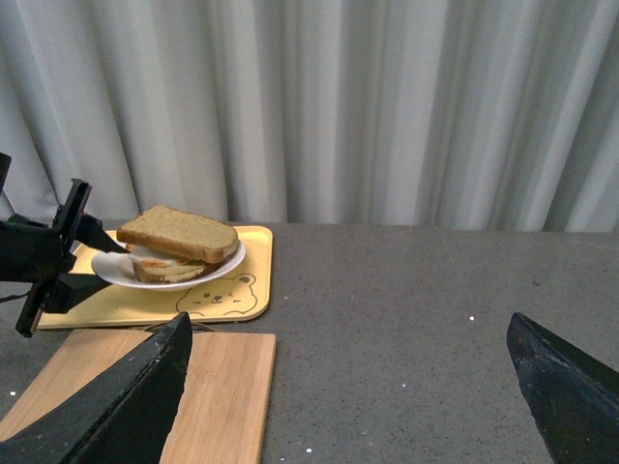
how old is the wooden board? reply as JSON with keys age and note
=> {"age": null, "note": "can't tell the board's age from a photo"}
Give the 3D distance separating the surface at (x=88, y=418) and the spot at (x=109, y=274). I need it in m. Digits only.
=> 0.457
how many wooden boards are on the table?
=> There is one wooden board on the table.
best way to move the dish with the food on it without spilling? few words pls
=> Keep it level, move slowly
